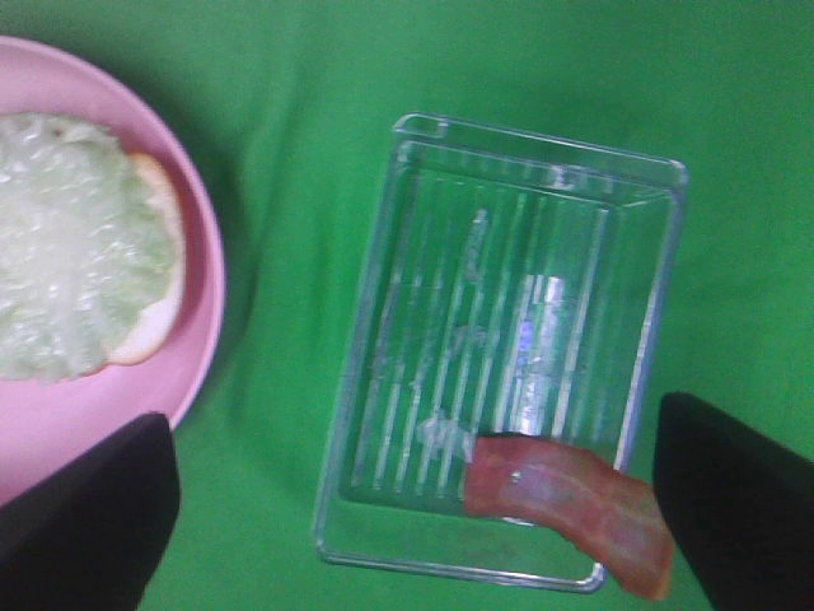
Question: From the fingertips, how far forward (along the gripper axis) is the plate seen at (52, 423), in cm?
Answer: Still 16.1 cm.

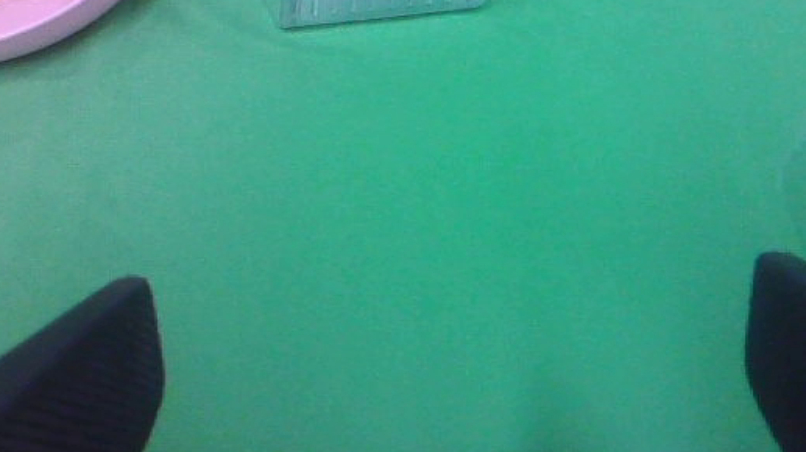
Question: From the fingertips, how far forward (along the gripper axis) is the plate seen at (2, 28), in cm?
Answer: Still 33.9 cm.

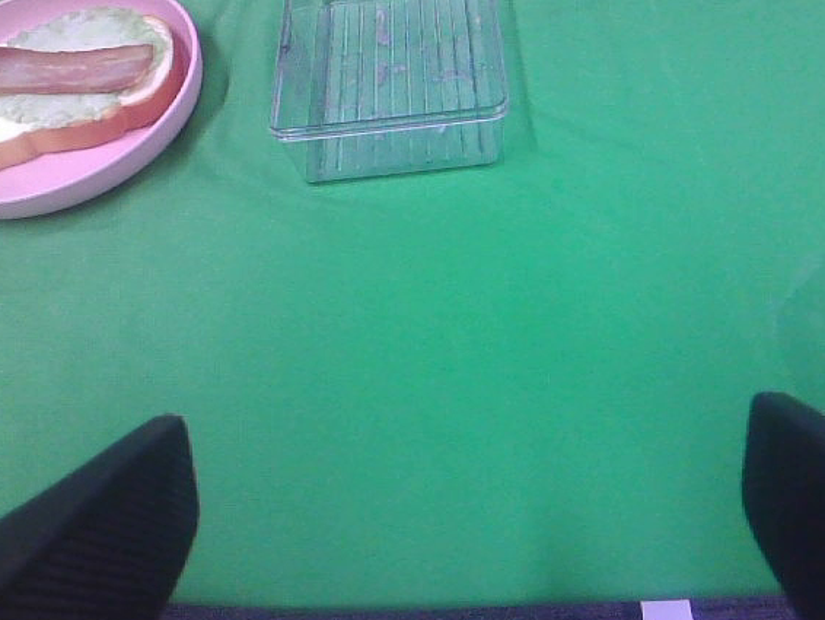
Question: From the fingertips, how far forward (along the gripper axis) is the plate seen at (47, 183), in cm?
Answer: Still 33.8 cm.

